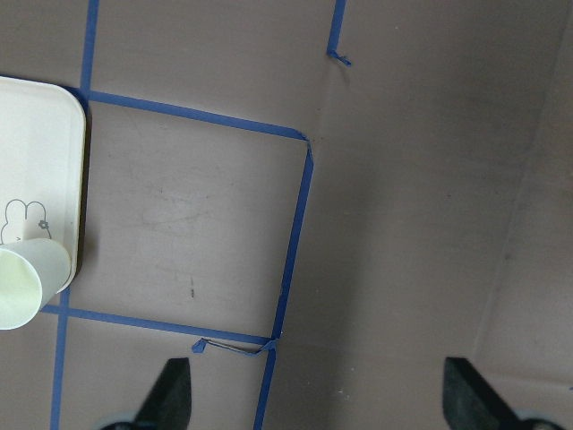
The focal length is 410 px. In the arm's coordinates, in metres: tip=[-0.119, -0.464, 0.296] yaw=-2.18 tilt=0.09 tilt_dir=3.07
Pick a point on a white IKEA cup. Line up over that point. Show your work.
White IKEA cup: at (34, 264)
Where the gripper would land: (288, 220)
Gap right in the image ≈ -0.235 m
Gap up in the image ≈ -0.023 m
Image right, in the arm's axes = (cos(yaw), sin(yaw)) = (cos(-2.18), sin(-2.18)) = (-0.572, -0.820)
Image up, in the arm's axes = (-sin(yaw), cos(yaw)) = (0.820, -0.572)
Move = gap right · image right + gap up · image up = -0.235 · (-0.572, -0.820) + (-0.023) · (0.820, -0.572) = (0.116, 0.206) m
New position = tip + move = (-0.119, -0.464) + (0.116, 0.206) = (-0.003, -0.258) m
Distance to move = √(0.116² + 0.206²) = 0.236 m
Already lined up (within 0.02 m)? 0.236 ≥ 0.02, so no
